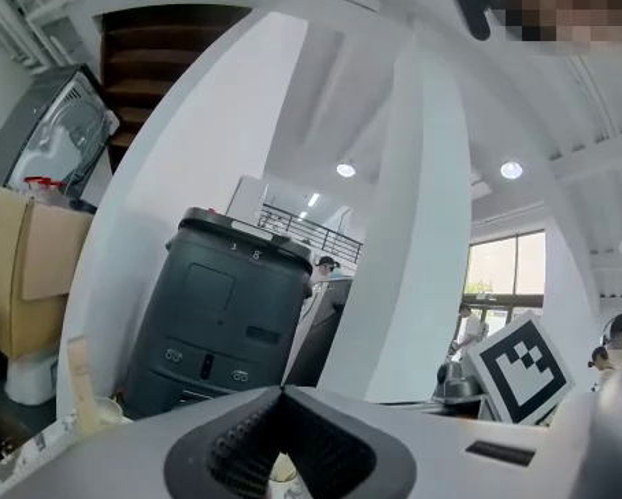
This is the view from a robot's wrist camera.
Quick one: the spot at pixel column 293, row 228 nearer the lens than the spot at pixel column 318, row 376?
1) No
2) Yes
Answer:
1) No
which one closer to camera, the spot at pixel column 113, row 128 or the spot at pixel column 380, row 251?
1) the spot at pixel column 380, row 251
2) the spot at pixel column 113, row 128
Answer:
1) the spot at pixel column 380, row 251
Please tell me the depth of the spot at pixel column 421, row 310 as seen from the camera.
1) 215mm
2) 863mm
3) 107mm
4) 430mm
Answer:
4) 430mm
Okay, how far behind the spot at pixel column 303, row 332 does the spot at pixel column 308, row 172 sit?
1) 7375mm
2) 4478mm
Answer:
2) 4478mm
